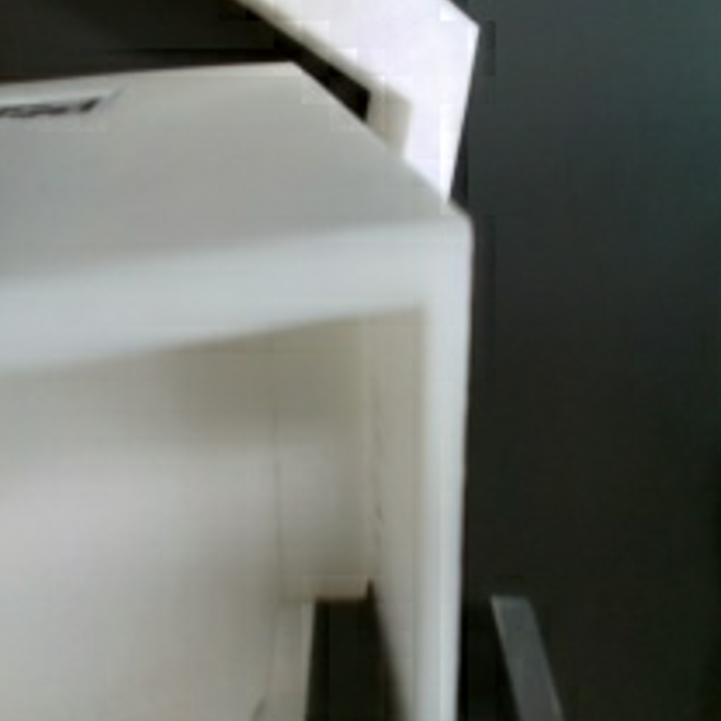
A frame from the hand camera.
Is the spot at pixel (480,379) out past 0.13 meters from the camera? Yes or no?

Yes

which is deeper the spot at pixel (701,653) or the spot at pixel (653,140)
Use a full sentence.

Comparing the spot at pixel (701,653) with the spot at pixel (653,140), the object at greater depth is the spot at pixel (701,653).

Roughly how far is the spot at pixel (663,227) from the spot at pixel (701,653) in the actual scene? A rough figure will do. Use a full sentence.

The spot at pixel (663,227) and the spot at pixel (701,653) are 0.18 meters apart.

